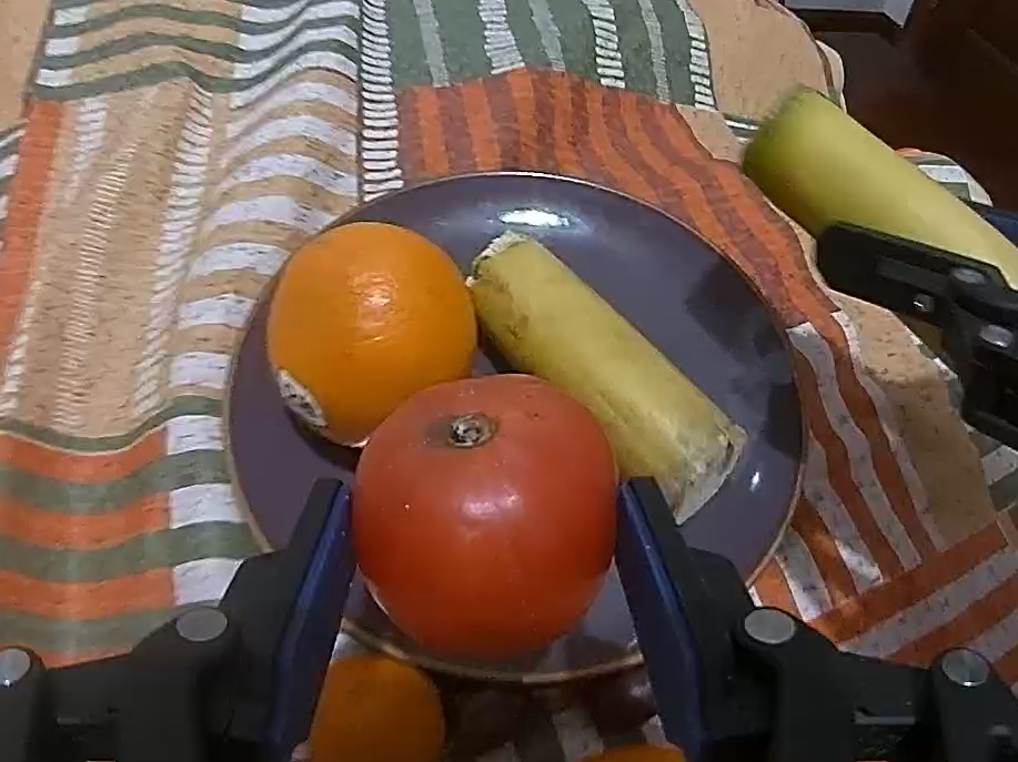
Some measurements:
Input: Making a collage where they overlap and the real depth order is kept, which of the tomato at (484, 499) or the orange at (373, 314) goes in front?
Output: the tomato
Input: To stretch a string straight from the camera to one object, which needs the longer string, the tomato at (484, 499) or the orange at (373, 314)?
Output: the orange
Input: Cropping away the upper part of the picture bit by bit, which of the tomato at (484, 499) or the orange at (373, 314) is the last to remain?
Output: the tomato
